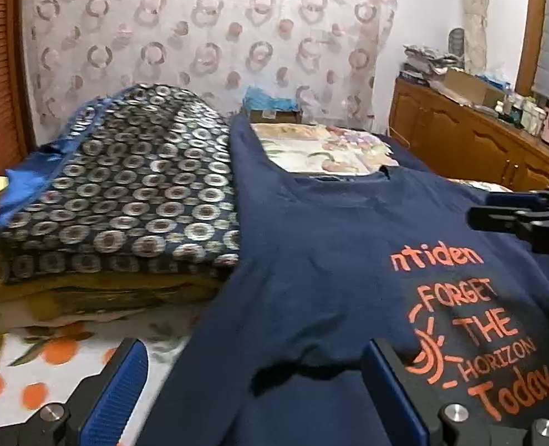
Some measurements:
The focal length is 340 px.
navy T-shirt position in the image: (x=318, y=263)
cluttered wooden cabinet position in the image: (x=473, y=135)
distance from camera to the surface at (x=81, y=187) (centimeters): 21
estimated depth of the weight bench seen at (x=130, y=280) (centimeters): can't see any weight bench
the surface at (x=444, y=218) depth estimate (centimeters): 35
